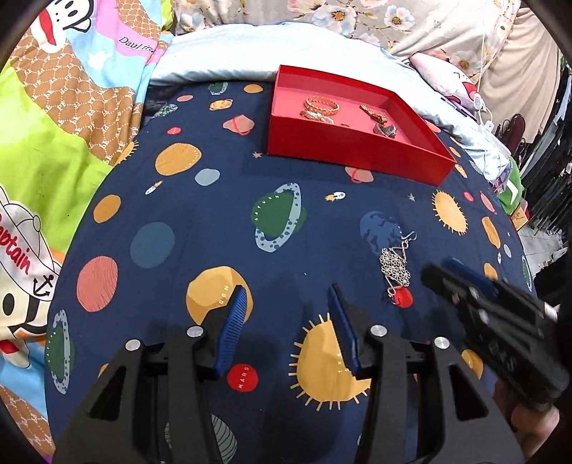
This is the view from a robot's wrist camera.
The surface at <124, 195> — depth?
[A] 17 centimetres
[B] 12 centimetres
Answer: [A] 17 centimetres
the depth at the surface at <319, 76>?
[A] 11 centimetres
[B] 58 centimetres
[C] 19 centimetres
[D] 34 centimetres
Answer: [D] 34 centimetres
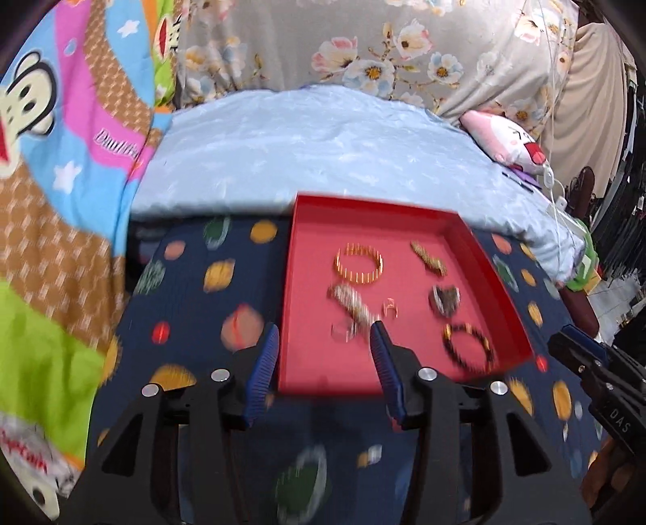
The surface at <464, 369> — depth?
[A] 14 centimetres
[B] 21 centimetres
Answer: [B] 21 centimetres
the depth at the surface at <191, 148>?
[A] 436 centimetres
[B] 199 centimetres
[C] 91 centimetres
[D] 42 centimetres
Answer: [D] 42 centimetres
